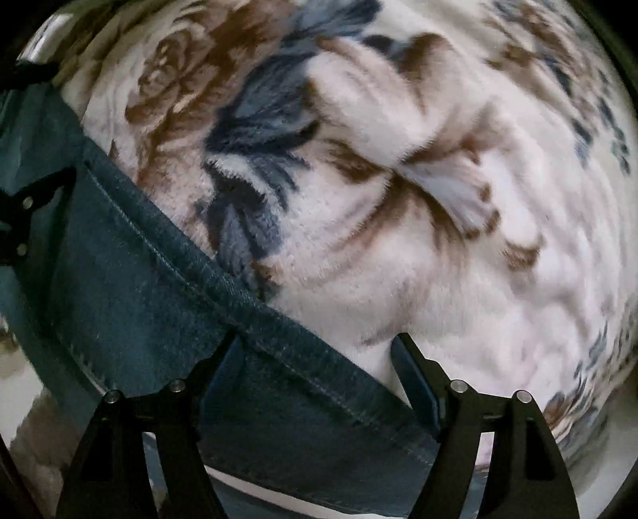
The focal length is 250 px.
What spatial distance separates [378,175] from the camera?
87mm

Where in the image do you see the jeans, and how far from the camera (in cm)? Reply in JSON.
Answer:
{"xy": [140, 280], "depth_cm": 9.0}

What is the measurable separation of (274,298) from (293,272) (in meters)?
0.013

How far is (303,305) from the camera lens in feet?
0.301

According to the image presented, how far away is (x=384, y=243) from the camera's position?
90 millimetres

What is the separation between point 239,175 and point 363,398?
0.105 meters

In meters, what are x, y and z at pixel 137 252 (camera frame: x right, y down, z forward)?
(-0.082, -0.009, 0.088)

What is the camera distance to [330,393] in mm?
93

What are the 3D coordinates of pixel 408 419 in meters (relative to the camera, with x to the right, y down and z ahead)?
(0.041, 0.067, 0.092)

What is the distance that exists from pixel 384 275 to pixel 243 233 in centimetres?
5.6

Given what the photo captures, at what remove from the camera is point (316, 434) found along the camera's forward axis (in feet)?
0.312

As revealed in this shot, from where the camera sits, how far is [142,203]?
8.8cm

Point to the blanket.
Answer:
(439, 200)

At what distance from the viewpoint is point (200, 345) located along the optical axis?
92 mm

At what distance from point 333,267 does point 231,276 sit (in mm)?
39

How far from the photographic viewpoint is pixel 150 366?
3.74 inches
